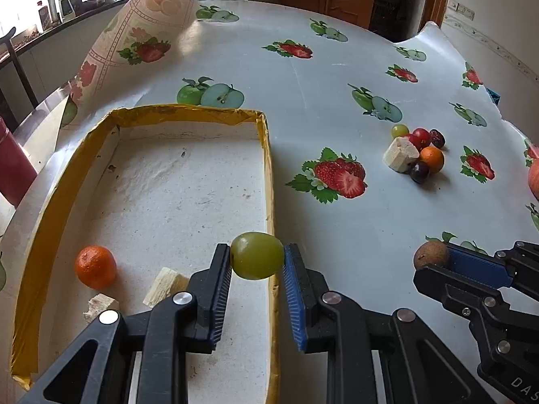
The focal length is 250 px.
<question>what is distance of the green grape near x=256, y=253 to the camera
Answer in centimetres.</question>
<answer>11.1 centimetres</answer>
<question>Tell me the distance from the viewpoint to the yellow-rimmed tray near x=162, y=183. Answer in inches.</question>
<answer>9.4 inches</answer>
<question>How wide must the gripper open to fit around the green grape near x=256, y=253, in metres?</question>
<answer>0.025 metres</answer>
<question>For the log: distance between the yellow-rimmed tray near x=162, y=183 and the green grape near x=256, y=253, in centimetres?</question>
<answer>16.2 centimetres</answer>
